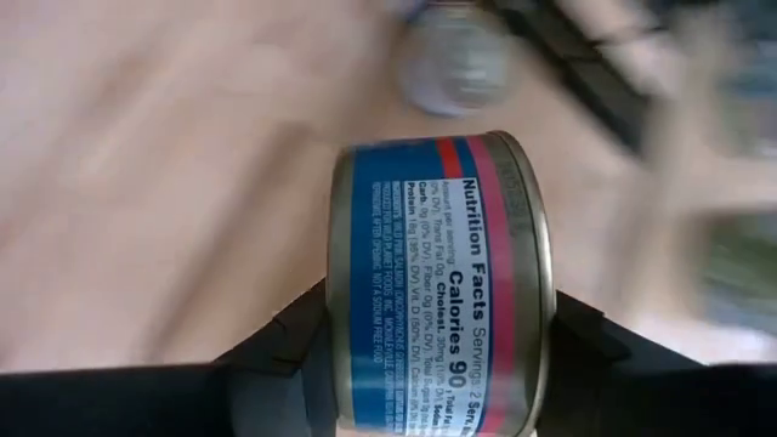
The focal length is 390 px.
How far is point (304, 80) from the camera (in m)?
0.30
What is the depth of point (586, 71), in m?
0.44
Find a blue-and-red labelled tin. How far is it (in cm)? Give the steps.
Location: (441, 278)
Endpoints: (328, 284), (551, 284)
Apparent span = 551 - 328 = 223 px
True span: about 4.2 cm
Depth = focal length * true span / apparent span = 390 * 4.2 / 223 = 7.3 cm
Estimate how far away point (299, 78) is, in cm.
29.9
